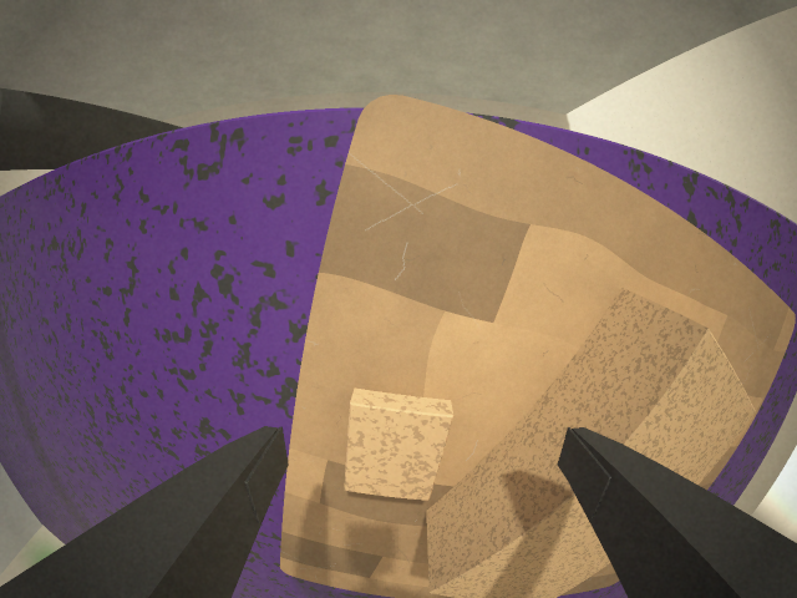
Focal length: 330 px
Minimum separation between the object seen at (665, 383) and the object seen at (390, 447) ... 1.5 centimeters
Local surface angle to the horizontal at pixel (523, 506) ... 90°
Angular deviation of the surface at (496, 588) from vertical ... 90°
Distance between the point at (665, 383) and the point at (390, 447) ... 12.8 centimeters
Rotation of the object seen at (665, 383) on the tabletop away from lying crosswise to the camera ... 58°
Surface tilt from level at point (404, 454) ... 0°
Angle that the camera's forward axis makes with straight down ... 15°
